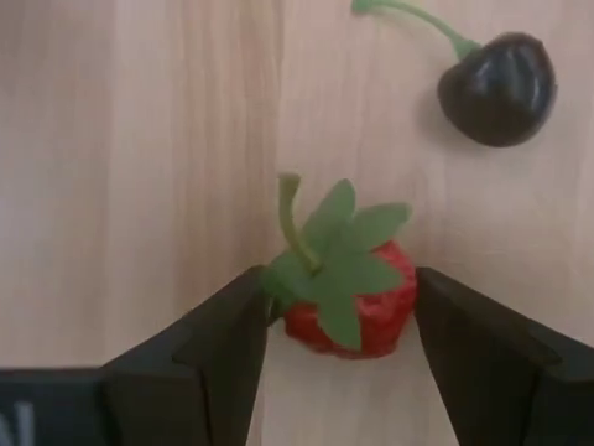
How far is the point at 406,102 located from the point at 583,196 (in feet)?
0.18

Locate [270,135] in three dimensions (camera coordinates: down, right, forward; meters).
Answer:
(-0.024, -0.007, 0.109)

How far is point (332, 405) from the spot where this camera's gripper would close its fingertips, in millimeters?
33

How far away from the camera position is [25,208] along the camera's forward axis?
116mm

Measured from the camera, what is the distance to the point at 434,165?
0.11 metres

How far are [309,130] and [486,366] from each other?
7.0cm

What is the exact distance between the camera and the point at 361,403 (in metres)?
0.11

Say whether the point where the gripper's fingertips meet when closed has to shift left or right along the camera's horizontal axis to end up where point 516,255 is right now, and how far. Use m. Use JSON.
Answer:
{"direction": "right", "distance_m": 0.045}

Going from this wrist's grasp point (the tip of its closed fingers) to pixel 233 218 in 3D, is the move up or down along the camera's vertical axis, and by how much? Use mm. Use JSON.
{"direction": "up", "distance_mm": 20}

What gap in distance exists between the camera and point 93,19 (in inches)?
4.36

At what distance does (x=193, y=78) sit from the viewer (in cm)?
10.9

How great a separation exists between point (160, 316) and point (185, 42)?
0.08 metres

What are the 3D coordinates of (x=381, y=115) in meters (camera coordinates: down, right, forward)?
(-0.029, 0.023, 0.106)

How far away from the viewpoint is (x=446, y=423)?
4.32 inches

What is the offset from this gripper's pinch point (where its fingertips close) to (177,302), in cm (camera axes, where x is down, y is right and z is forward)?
(0.4, -4.8, 0.5)

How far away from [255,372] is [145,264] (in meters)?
0.05

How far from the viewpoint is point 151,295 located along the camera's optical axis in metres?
0.11

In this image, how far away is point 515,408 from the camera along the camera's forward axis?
61mm

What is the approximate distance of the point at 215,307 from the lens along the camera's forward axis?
0.257ft

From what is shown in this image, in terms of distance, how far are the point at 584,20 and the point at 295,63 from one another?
7.6cm

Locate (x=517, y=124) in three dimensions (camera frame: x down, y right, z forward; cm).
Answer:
(-2.2, 4.9, 8.8)

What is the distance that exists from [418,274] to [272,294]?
0.120ft

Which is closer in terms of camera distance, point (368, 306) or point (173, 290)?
point (368, 306)
